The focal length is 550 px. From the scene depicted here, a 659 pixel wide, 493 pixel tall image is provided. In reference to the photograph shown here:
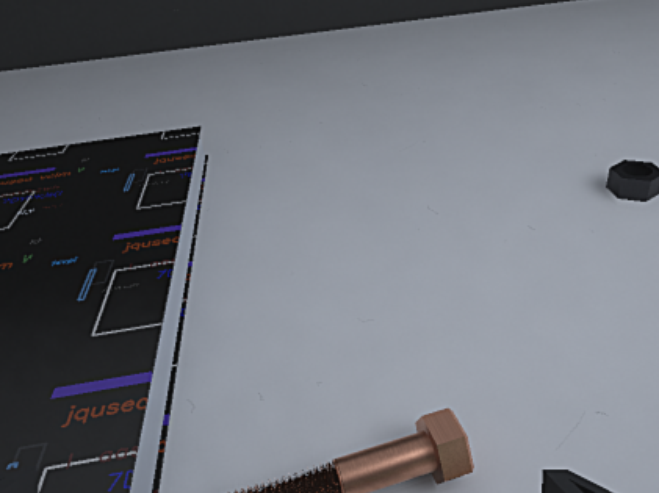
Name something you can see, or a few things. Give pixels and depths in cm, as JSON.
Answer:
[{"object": "bolt", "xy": [342, 479], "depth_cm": 12.6}, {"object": "nut", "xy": [634, 185], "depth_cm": 23.2}, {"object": "book", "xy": [69, 324], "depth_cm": 17.4}]

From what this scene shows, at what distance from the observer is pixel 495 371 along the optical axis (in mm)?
163

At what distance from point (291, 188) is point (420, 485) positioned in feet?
0.574

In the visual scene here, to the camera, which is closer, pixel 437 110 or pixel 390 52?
pixel 437 110

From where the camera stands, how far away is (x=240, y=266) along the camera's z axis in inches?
8.86

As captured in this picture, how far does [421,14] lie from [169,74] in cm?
27.1

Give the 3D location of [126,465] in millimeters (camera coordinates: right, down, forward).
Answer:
(-47, 51, 128)

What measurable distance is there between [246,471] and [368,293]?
80 millimetres

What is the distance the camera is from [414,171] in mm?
282

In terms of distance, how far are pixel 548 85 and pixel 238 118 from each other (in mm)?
213

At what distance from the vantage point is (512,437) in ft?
0.471

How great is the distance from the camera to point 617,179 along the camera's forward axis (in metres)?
0.236

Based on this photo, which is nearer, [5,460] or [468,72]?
[5,460]

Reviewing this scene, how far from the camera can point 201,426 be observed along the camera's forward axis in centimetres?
15.8

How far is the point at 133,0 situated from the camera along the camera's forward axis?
1.794 ft

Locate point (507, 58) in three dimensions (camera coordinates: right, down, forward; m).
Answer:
(0.142, -0.149, 0.432)

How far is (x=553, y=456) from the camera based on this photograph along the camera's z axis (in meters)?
0.138
